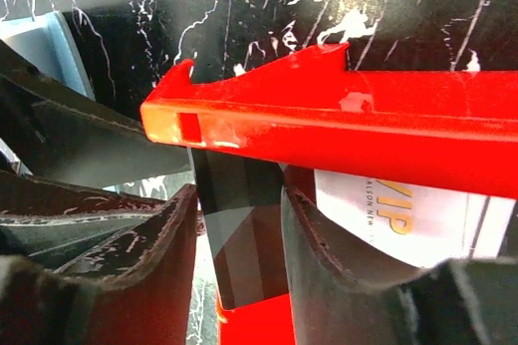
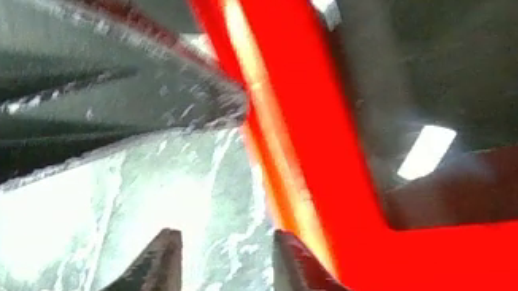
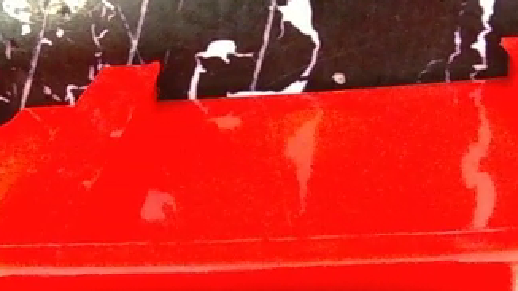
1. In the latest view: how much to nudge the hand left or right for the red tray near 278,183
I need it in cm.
0.9 cm right
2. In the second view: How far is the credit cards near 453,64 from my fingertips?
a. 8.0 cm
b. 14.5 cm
a.
